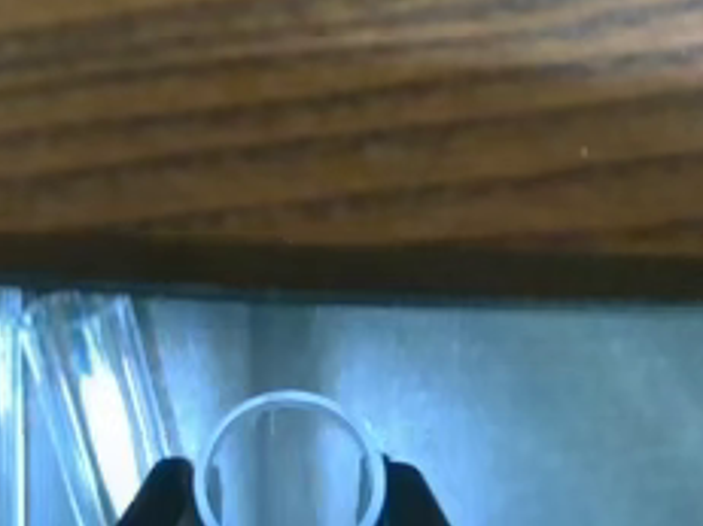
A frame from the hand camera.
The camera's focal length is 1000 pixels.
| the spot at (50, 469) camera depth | 155 mm |
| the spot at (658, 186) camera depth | 153 mm |
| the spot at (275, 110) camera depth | 146 mm |
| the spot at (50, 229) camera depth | 150 mm |
